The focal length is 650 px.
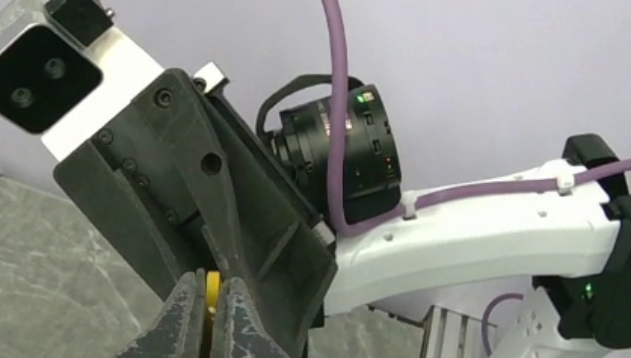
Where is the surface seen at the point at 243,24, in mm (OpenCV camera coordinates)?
(-86, -180, 771)

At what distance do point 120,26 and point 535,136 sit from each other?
0.513 meters

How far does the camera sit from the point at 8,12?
24.8cm

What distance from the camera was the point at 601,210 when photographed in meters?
0.408

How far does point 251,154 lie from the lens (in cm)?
25.9

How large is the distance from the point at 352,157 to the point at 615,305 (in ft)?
0.695

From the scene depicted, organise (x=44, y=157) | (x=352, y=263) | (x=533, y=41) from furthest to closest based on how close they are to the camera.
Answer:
(x=44, y=157) > (x=533, y=41) > (x=352, y=263)

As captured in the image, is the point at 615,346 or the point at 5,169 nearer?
the point at 615,346

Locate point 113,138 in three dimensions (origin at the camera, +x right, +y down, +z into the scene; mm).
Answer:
(-80, -16, 252)

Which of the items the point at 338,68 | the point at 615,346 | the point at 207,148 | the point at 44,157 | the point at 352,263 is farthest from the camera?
the point at 44,157

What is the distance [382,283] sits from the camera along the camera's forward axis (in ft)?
1.287

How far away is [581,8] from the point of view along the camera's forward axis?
2.247 ft

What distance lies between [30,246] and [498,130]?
626 millimetres

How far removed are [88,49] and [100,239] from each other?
0.691m

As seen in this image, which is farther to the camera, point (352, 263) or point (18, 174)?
point (18, 174)

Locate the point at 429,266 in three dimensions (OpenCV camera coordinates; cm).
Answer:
(6.6, 5.2, 39.4)

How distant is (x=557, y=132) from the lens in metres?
0.760

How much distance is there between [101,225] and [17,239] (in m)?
0.716

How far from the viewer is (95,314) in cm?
79.9

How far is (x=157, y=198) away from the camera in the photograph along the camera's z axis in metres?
0.252

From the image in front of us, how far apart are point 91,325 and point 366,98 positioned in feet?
1.920

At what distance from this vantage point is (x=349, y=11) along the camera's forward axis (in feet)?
2.410

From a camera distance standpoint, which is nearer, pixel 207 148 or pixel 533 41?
pixel 207 148
